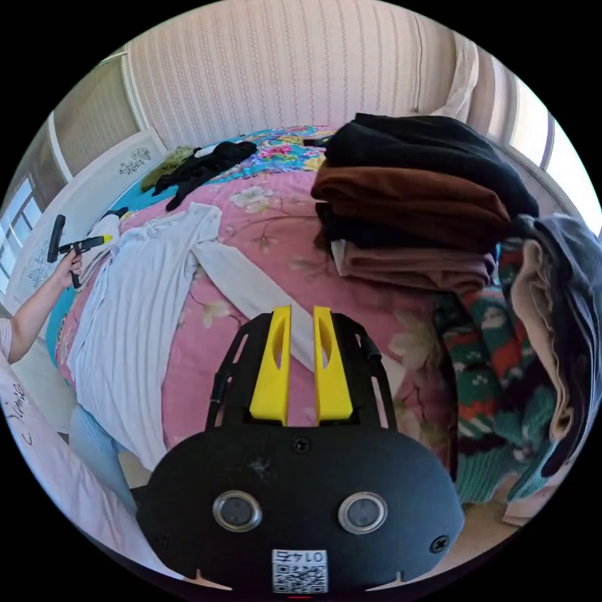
[request] Give me the depth of the spot at pixel (146, 305). Measure in centimeters. Return JSON.
[reply] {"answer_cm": 31.9}
[request] From the spot at pixel (401, 278), how far is the spot at pixel (345, 379), in centimeters? Return JSON.
[reply] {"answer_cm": 24.1}
[request] distance camera the spot at pixel (345, 379)
Measure in centimeters. Return JSON.
[reply] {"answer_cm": 7.0}
[request] What's the camera's distance to the spot at pixel (227, 328), in centimeters? Return JSON.
[reply] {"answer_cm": 27.1}
